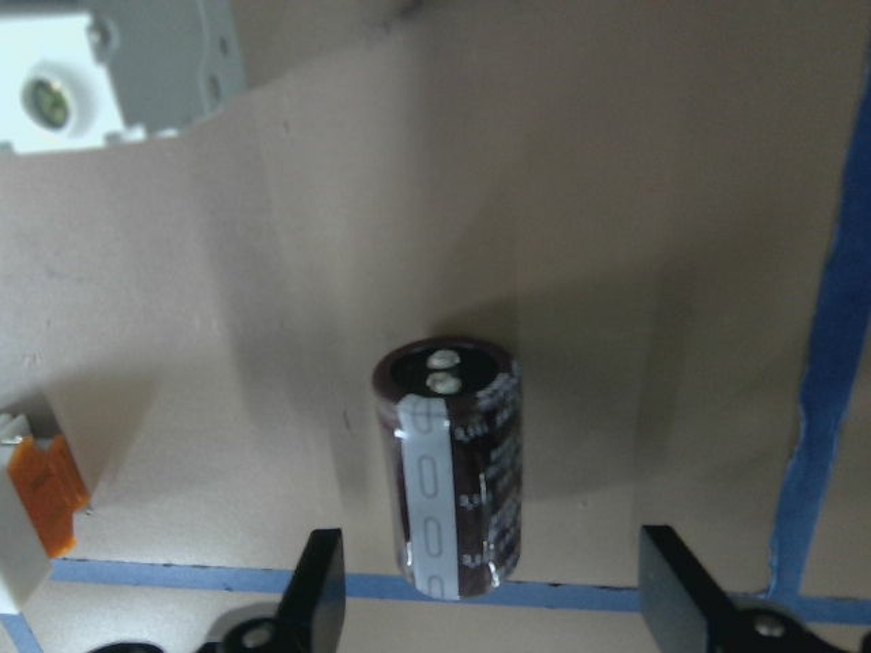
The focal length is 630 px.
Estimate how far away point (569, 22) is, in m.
0.111
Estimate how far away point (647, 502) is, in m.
0.156
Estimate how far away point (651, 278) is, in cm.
13.0
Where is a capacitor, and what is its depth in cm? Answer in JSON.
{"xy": [445, 391], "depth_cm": 12.3}
